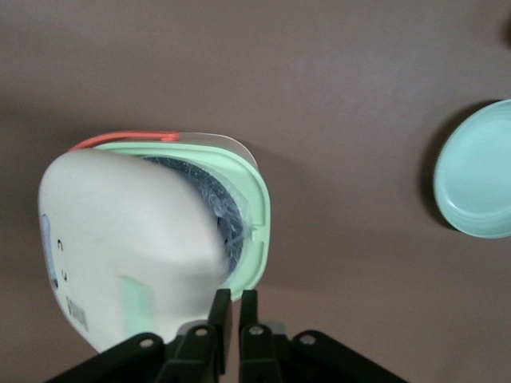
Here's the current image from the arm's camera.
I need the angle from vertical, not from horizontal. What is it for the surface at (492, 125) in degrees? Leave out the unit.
81
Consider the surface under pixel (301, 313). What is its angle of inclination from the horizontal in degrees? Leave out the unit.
0
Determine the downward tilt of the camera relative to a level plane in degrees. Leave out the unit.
74
